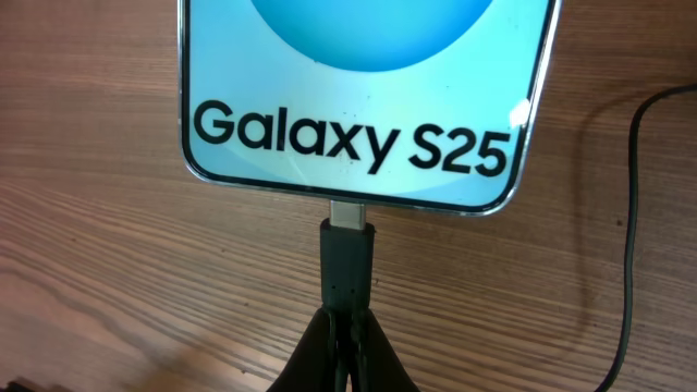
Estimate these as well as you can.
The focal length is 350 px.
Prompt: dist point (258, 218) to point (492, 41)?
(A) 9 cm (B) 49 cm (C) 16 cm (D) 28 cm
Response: (D)

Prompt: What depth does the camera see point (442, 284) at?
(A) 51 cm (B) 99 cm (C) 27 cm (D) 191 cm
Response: (C)

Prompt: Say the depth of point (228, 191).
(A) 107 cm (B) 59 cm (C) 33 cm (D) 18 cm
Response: (C)

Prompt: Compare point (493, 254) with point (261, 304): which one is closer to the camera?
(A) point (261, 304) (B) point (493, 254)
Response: (B)

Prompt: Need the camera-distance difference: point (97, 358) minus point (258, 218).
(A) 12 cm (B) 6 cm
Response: (B)

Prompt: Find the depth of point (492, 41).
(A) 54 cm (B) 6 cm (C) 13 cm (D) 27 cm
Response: (B)

